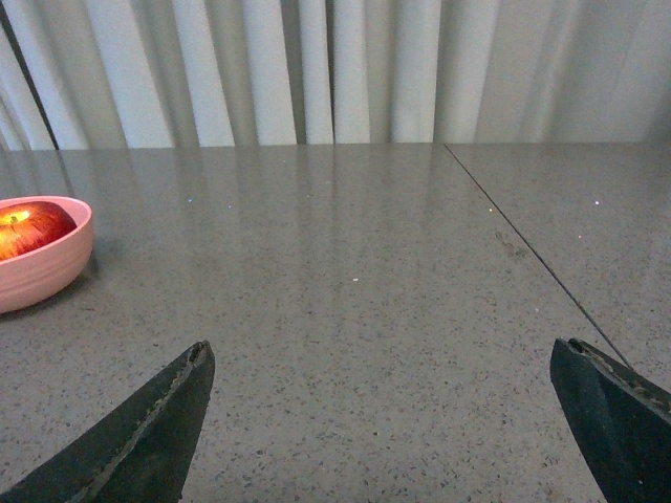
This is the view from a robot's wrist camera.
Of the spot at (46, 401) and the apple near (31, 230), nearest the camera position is the spot at (46, 401).
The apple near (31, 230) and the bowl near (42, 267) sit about 53 mm from each other.
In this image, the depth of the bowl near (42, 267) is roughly 288 mm.
